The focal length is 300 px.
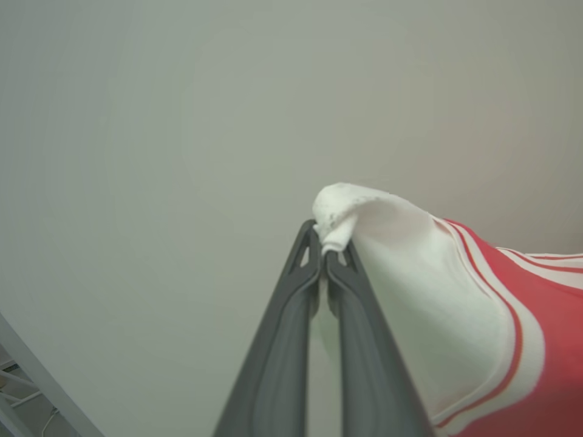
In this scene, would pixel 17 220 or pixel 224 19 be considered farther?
pixel 17 220

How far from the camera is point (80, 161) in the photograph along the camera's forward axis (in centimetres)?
35.1

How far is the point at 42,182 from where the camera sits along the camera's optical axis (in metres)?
0.362

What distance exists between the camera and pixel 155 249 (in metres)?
0.392

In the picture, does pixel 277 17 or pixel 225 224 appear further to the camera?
pixel 225 224

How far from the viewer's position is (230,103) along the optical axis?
0.328m

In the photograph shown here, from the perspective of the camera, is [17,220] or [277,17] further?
[17,220]

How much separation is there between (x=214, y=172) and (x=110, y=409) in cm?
38.2

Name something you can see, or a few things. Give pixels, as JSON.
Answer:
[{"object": "triangular cut-out", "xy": [305, 255]}]

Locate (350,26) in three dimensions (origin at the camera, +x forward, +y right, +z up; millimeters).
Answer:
(316, 65, 214)

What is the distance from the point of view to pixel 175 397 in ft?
1.406

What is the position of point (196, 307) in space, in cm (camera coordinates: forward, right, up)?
(41.1, -12.7, -11.9)

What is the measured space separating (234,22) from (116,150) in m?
0.193

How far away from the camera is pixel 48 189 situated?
1.199 ft

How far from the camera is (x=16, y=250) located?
39.6 centimetres

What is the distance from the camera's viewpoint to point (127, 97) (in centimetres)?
32.4

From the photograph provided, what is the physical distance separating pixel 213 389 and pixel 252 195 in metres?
0.280

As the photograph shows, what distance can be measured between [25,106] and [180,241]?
0.226 metres
